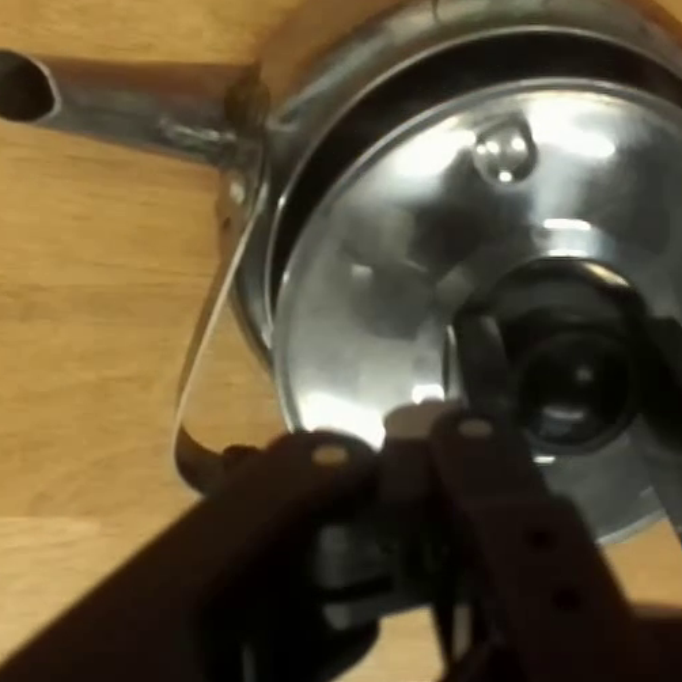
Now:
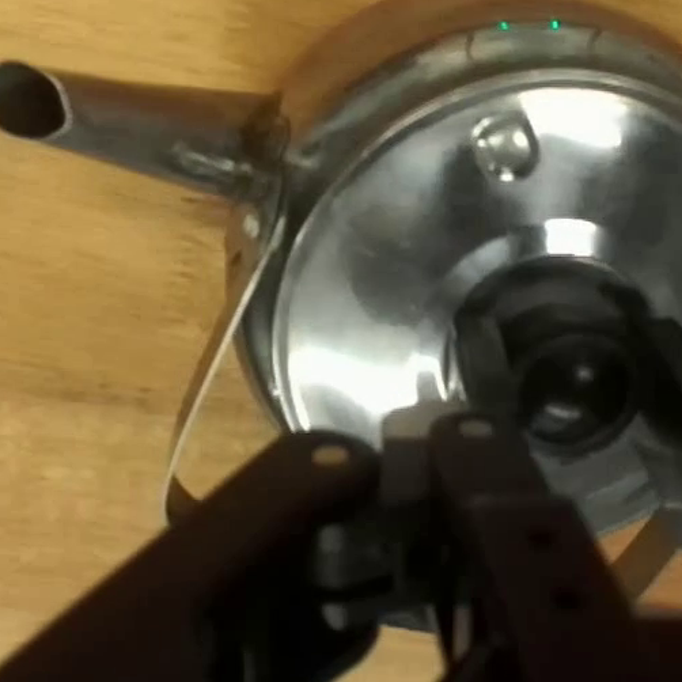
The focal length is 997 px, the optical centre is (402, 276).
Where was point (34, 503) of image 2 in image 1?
[223, 410]
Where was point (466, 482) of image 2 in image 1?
on the gripper
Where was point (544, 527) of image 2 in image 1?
on the gripper
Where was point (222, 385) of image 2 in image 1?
hidden
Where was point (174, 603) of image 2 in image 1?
on the gripper
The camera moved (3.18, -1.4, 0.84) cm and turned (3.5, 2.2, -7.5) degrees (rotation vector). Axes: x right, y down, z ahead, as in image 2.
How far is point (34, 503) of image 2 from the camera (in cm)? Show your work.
Match in image 1: (223, 410)
Lens distortion: small
Without the rotation = (223, 410) rotated by (-3.5, -2.2, 7.5) degrees = (161, 446)
Disparity in x = 161 − 34 = 127 px
Pixels from centre = 161 − 402 = -241 px
Depth = (focal length × move right − pixels from centre × move ahead) ÷ disparity = (997 × 3.18 − (-241) × 0.84) ÷ 127 = (3170.46 − (-202.44)) ÷ 127 = 3372.9 ÷ 127 = 26.6 cm
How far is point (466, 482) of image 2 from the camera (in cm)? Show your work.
Match in image 1: it moves with the camera, so can't triangulate
Depth by eye ≈ 11.4 cm
